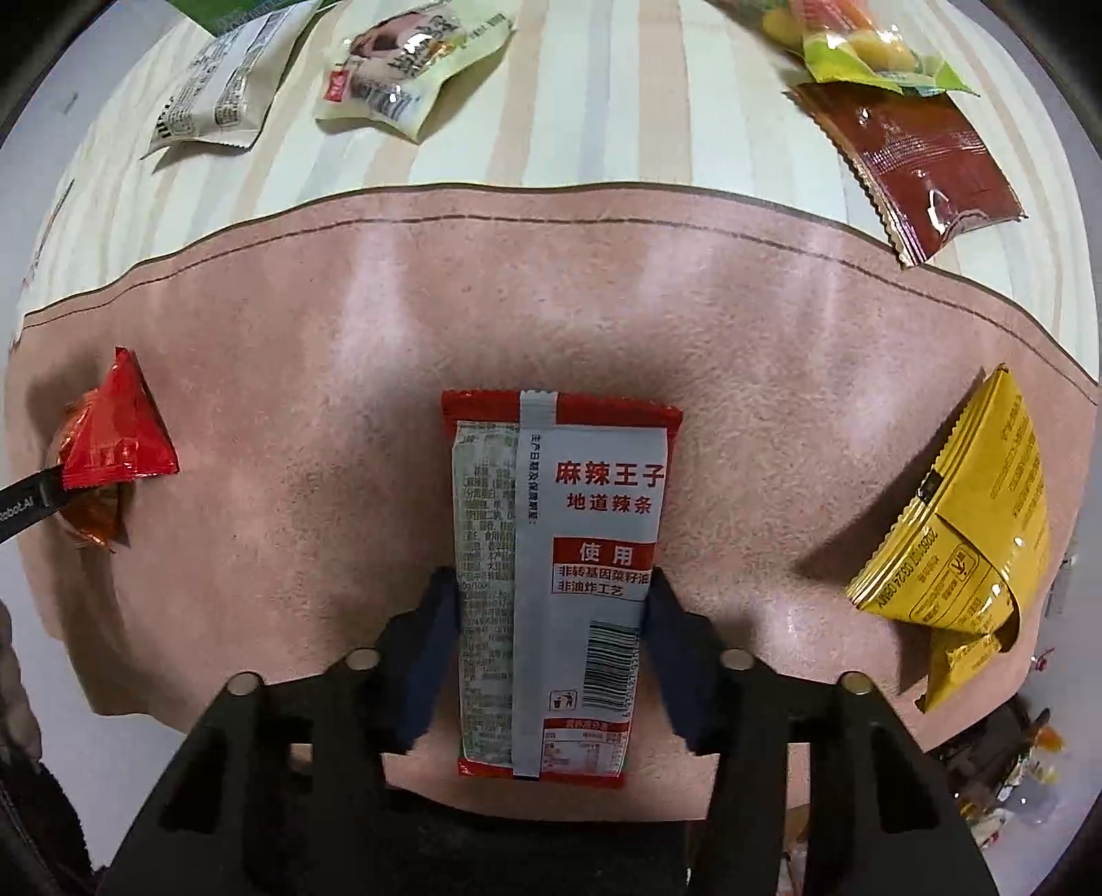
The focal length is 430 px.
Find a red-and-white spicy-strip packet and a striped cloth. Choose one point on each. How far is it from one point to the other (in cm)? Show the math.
Red-and-white spicy-strip packet: pixel (557, 586), depth ≈ 10.6 cm
Striped cloth: pixel (620, 103), depth ≈ 9.6 cm
Offset across the image ≈ 14.6 cm
Depth offset = 10.6 − 9.6 = 1.0 cm
Straight-line distance = √(offset across the image² + depth offset²) = √(14.6² + 1.0²) = 14.6 cm
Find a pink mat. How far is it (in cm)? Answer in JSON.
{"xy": [310, 310], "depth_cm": 11.7}
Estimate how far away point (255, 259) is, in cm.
11.6
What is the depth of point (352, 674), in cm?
7.1
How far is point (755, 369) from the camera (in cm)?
10.4
